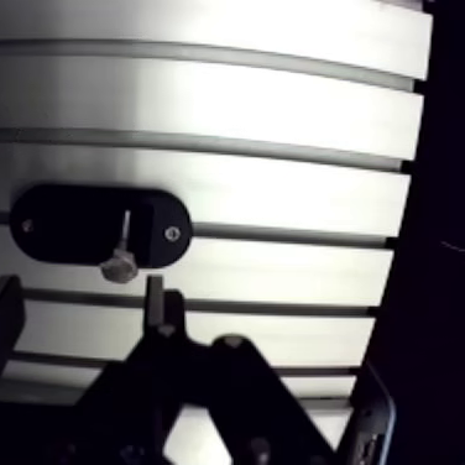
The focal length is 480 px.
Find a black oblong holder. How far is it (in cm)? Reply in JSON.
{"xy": [66, 217], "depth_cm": 25.8}
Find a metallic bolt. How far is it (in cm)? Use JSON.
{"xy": [173, 231], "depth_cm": 26.2}
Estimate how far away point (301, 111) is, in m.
0.247
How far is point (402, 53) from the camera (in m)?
0.231
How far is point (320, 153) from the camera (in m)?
0.263
